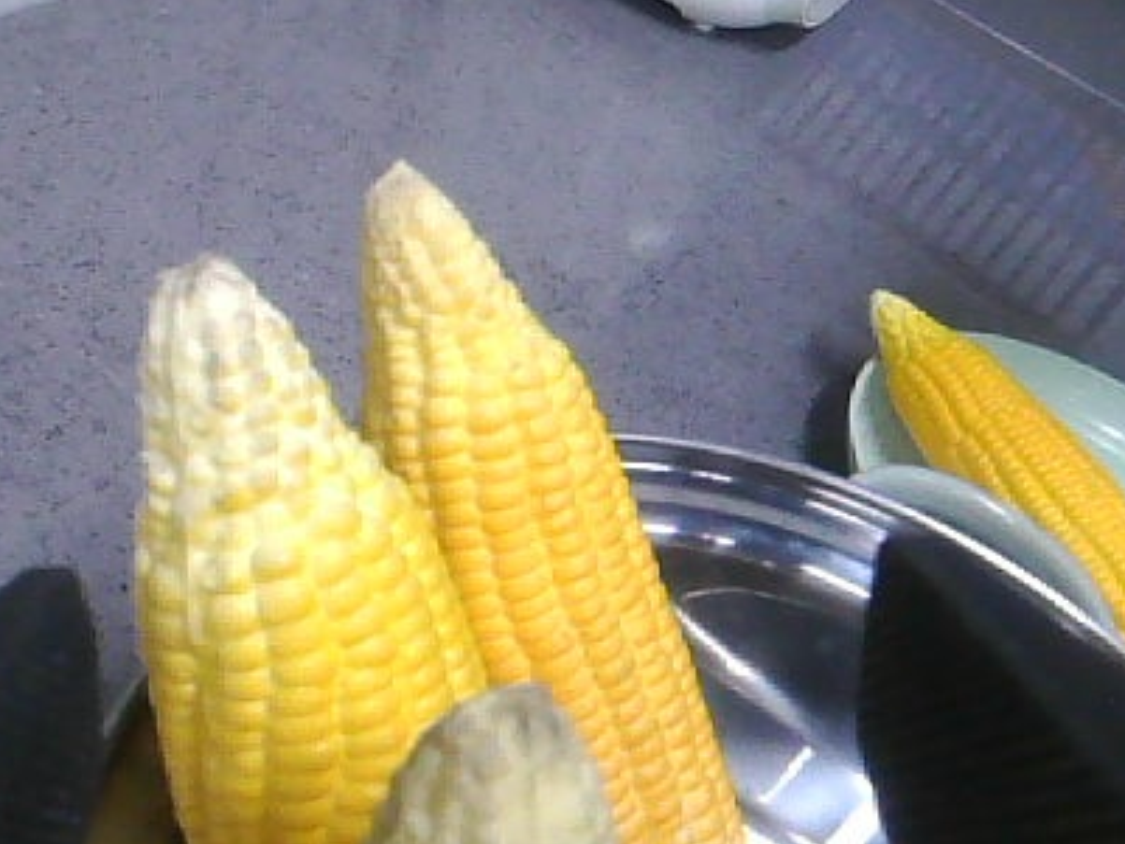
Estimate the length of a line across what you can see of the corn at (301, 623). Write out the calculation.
True size ≈ 3.9 cm
Opposite edges: (148, 666), (451, 582)
Size in the image = √((451 - 148)² + (666 - 582)²) = 314 px
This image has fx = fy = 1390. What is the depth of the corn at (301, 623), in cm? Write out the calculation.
Distance from the camera = focal length × true size / size in the image = 1390 × 3.9 / 314 = 17.3 cm
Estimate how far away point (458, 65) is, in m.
0.655
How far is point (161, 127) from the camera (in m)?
0.540
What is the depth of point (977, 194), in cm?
73.9
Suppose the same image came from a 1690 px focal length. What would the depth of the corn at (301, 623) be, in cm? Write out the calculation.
Distance from the camera = focal length × true size / size in the image = 1690 × 3.9 / 314 = 21.0 cm
